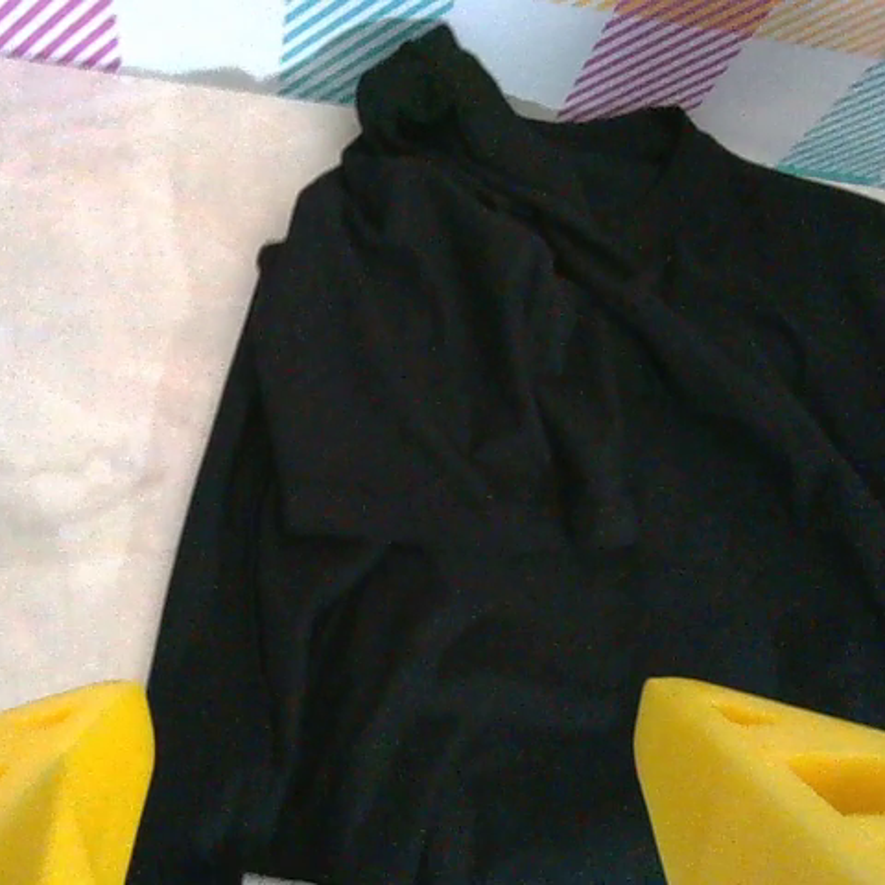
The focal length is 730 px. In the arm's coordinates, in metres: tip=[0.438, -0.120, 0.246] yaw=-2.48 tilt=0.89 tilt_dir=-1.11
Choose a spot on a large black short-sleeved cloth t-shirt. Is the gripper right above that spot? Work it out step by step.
Large black short-sleeved cloth t-shirt: at (601, 406)
Where the gripper would land: (267, 748)
Gap right in the image ≈ 0.154 m
Gap up in the image ≈ 0.156 m
Image right, in the arm's axes = (cos(yaw), sin(yaw)) = (cos(-2.48), sin(-2.48)) = (-0.789, -0.614)
Image up, in the arm's axes = (-sin(yaw), cos(yaw)) = (0.614, -0.789)
Move = gap right × image right + gap up × image up = 0.154 × (-0.789, -0.614) + 0.156 × (0.614, -0.789) = (-0.026, -0.218) m
Goal = tip + move = (0.438, -0.120) + (-0.026, -0.218) = (0.412, -0.338) m
Length of the move = √((-0.026)² + (-0.218)²) = 0.220 m
Lined up (within 0.02 m)? 0.220 ≥ 0.02, so no
